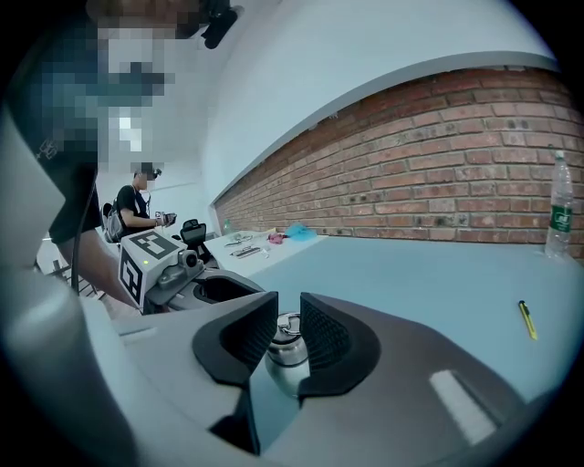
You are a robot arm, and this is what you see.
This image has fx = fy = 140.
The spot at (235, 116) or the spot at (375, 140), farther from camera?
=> spot at (235, 116)
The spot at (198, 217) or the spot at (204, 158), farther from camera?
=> spot at (198, 217)
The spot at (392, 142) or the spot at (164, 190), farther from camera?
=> spot at (164, 190)
